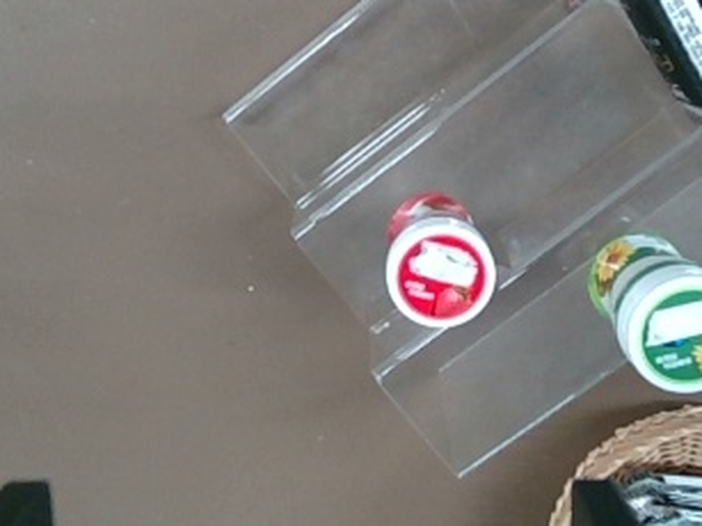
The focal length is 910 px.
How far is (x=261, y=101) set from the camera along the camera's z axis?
1.927ft

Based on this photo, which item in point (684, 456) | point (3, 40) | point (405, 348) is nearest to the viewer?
point (405, 348)

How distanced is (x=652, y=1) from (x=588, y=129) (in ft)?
0.60

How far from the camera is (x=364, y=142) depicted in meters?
0.59

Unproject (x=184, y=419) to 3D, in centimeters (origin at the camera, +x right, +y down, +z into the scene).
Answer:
(-11.8, 11.0, 65.8)

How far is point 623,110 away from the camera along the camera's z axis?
0.59 metres

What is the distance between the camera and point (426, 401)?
24.31 inches

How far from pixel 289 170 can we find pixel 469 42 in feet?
0.48

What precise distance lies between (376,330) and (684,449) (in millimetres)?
236

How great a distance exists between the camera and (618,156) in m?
0.60

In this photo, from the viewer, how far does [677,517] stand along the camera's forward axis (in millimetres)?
599

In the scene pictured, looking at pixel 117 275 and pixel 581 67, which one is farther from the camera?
pixel 117 275

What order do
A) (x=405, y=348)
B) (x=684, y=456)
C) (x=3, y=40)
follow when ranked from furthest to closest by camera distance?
(x=684, y=456)
(x=3, y=40)
(x=405, y=348)

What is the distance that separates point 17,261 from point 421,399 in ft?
0.95

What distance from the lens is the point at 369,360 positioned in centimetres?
64.0

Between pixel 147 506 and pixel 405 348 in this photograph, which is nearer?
pixel 405 348

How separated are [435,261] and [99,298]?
312 millimetres

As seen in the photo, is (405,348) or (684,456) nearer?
(405,348)

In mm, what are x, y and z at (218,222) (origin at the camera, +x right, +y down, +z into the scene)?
(-90, -28, 617)

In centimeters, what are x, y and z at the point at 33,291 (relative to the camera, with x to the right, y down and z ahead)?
(-21.8, 1.9, 63.4)

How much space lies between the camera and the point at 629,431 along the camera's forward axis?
623mm

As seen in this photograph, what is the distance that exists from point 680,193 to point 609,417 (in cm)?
20.6

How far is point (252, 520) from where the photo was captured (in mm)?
678
